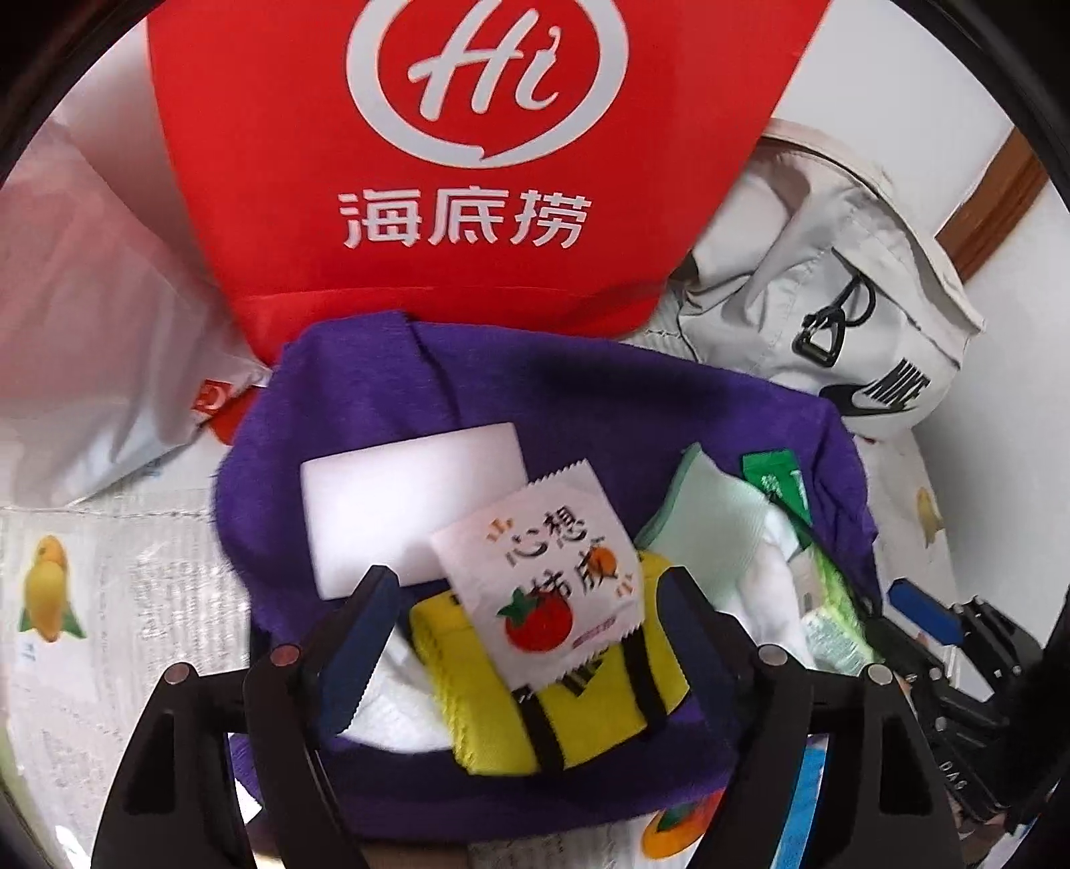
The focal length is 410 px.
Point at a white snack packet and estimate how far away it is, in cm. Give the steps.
Location: (544, 571)
Edges: (506, 497), (591, 657)
Size in pixels = √((591 − 506)² + (657 − 497)²) = 181 px
Real size ≈ 6.2 cm
Distance from the camera = focal length × real size ÷ size in pixels = 410 × 6.2 ÷ 181 = 14.0 cm
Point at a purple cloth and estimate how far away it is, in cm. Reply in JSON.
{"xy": [380, 378], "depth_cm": 16.8}
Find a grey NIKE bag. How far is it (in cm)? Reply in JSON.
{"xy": [808, 285], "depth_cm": 17.6}
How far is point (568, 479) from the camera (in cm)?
14.8
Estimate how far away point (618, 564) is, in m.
0.141
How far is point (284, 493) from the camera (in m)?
0.132
